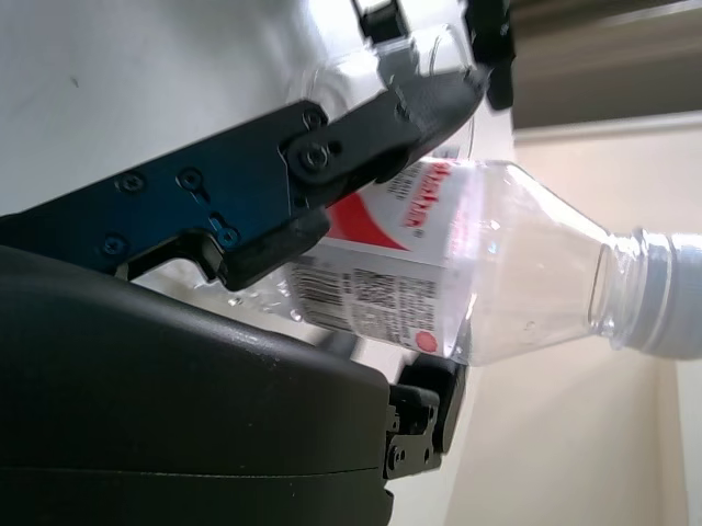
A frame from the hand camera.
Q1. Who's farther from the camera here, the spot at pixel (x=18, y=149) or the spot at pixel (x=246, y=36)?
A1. the spot at pixel (x=246, y=36)

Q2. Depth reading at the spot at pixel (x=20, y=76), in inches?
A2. approximately 4.9 in

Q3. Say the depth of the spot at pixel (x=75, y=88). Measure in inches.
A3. approximately 5.4 in

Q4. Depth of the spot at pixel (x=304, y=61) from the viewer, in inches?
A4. approximately 9.4 in

